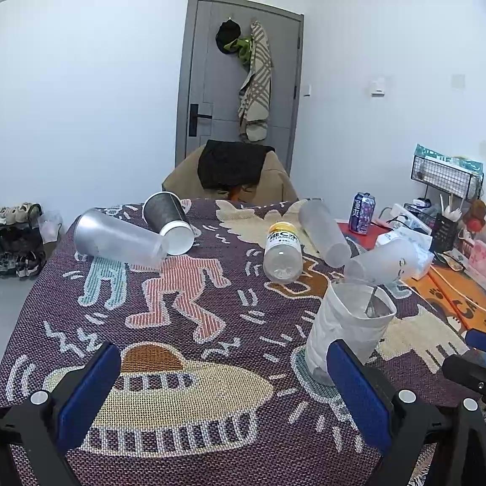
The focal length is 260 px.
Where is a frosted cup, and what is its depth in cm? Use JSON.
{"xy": [101, 235], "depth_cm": 39.0}
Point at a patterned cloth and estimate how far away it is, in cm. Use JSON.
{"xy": [214, 433], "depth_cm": 19.6}
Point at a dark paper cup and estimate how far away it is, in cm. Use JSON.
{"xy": [164, 216], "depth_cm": 45.7}
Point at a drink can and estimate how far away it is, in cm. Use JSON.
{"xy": [364, 202], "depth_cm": 61.6}
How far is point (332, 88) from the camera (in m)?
1.229
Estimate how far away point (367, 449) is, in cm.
17.4
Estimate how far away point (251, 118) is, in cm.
150.6
